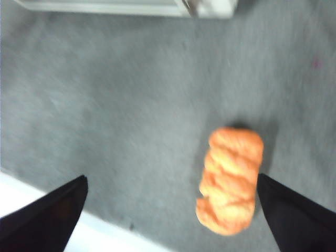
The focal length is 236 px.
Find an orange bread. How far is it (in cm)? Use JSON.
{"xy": [230, 180], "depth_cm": 23.2}
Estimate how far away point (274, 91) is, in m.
0.269
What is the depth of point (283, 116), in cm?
26.3
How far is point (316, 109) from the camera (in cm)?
25.1
